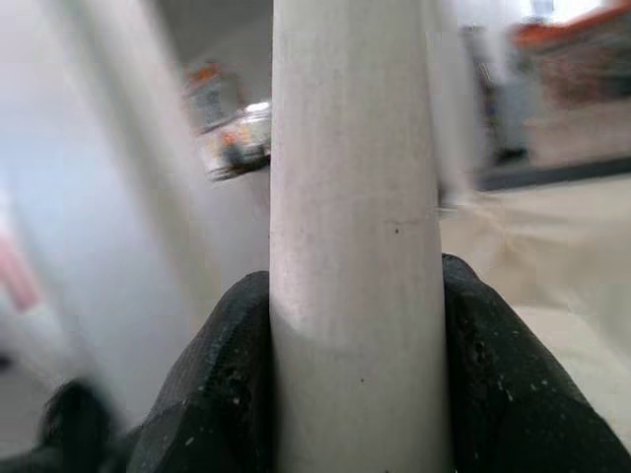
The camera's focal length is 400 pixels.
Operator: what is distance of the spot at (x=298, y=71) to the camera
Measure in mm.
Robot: 71
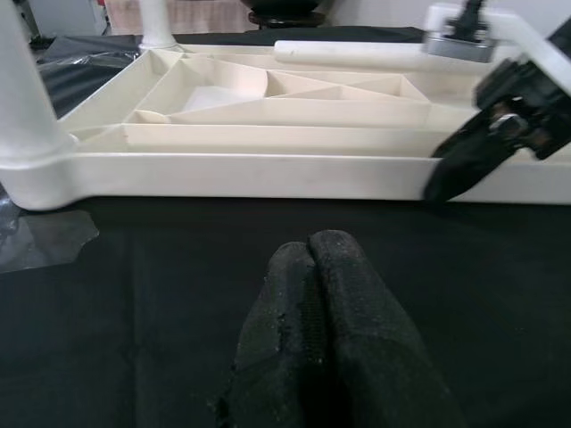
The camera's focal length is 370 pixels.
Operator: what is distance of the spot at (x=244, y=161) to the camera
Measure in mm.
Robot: 237
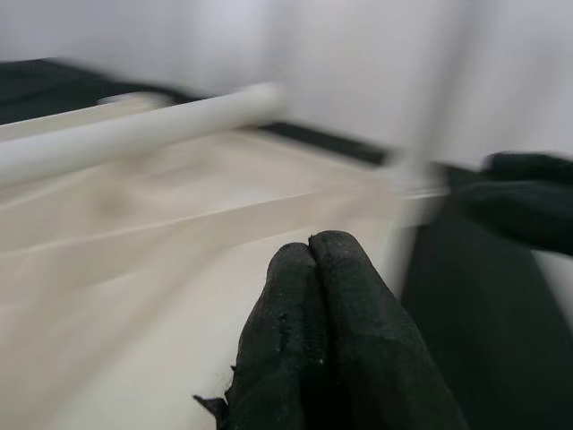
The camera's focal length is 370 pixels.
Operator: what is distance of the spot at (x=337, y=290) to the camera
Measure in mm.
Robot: 68
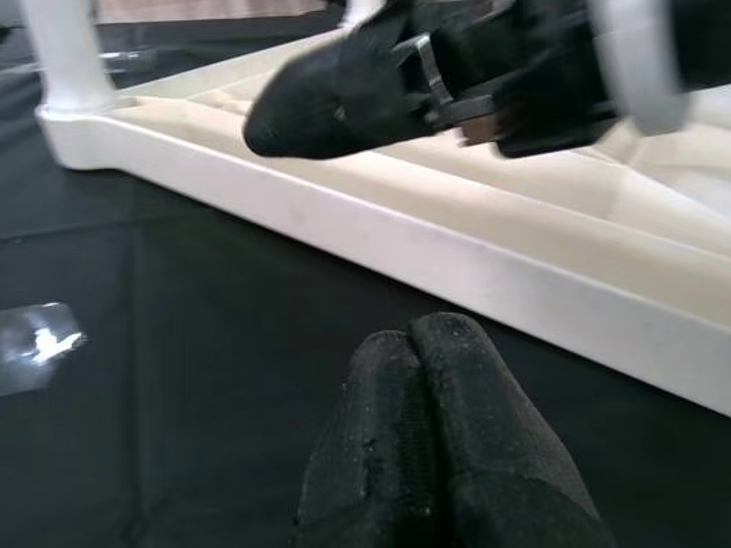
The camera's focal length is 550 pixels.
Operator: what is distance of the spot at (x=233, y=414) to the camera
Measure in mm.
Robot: 199
